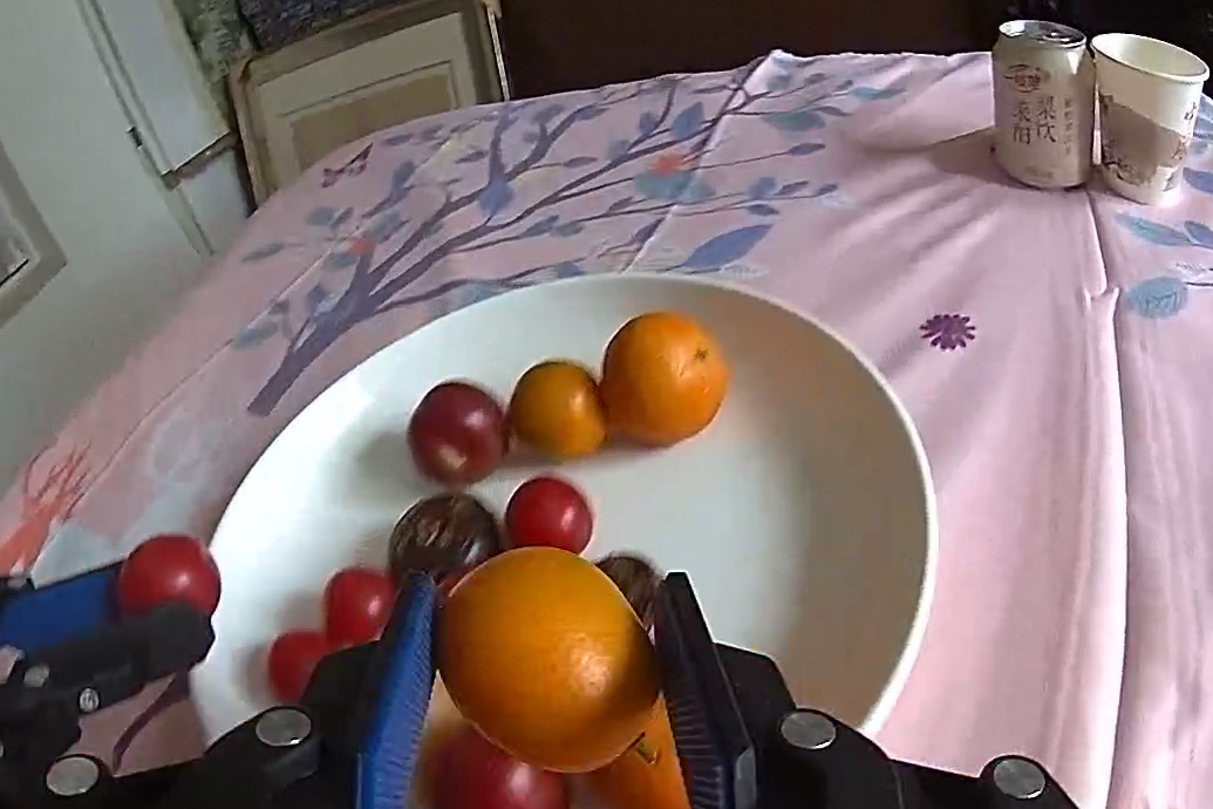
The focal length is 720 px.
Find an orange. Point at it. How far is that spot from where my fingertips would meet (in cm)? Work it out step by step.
Where the fingertips would meet: at (555, 610), depth ≈ 12.9 cm
Orange: at (551, 668), depth ≈ 10.3 cm
Ahead = object depth - fingertip depth = 10.3 - 12.9 = -2.6 cm
Right of the fingertips ≈ -0.1 cm
Down from the fingertips ≈ 0.2 cm
Straight-line distance = sqrt(ahead^2 + right^2 + down^2) = sqrt((-2.6)^2 + (-0.1)^2 + 0.2^2) = 2.6 cm
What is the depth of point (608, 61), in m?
1.13
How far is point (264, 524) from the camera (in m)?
0.28
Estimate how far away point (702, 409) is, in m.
0.25
